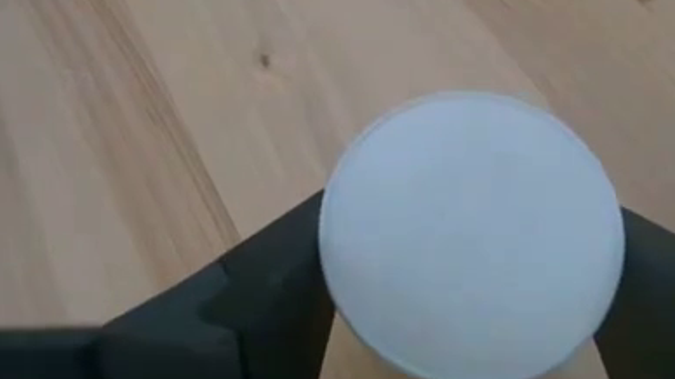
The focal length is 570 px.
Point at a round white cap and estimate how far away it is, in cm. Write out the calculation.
Pixel: (470, 226)
Endpoints: (320, 240), (621, 240)
Size in the image = 621 − 320 = 301 px
True size ≈ 4.3 cm
Depth = focal length × true size ÷ size in the image = 570 × 4.3 ÷ 301 = 8.1 cm
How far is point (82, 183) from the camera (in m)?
0.158
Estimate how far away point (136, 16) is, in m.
0.184
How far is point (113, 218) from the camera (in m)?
0.153
